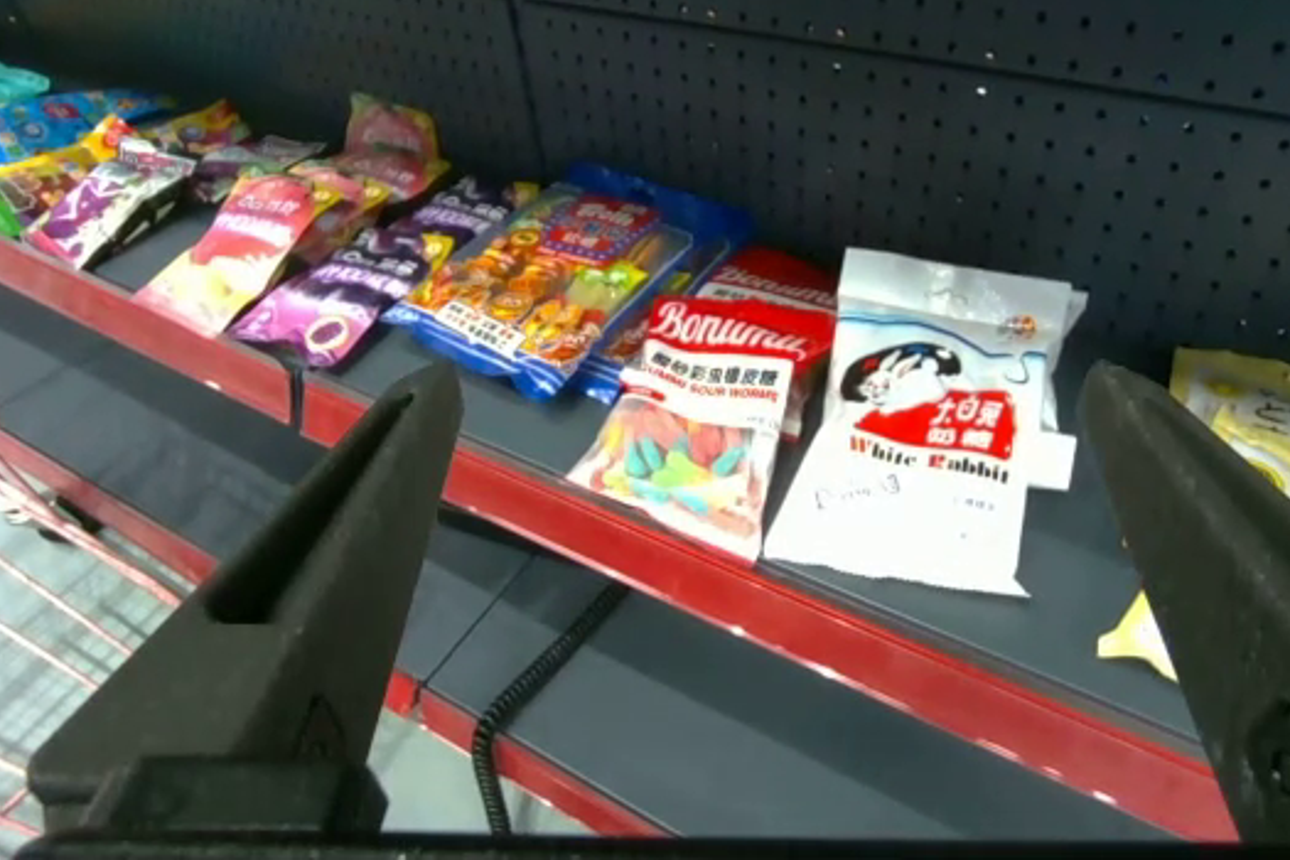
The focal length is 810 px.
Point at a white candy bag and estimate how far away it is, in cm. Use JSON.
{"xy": [930, 418], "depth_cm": 47.3}
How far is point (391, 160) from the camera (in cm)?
78.2
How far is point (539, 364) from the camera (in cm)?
53.6
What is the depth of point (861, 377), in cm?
49.1
